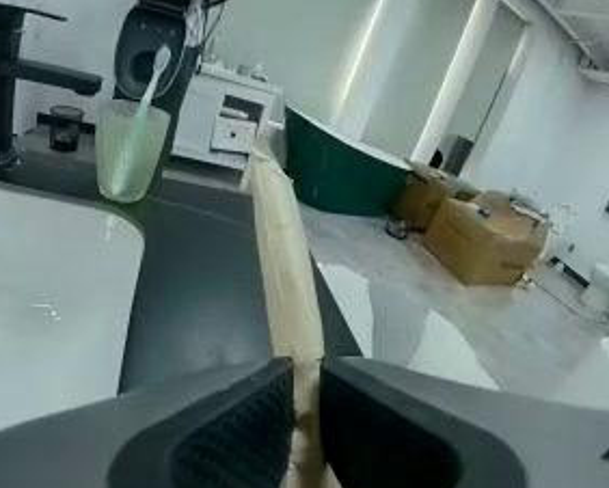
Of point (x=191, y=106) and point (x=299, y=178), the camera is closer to point (x=191, y=106).
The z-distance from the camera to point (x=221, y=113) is 2.04 m.
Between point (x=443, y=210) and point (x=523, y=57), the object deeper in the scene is point (x=523, y=57).
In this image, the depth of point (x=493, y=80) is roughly 3.15 m.
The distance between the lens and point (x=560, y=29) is 2.83 m.
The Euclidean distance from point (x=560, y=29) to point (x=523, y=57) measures 0.76 m.
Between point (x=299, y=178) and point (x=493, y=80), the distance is 2.68 m.
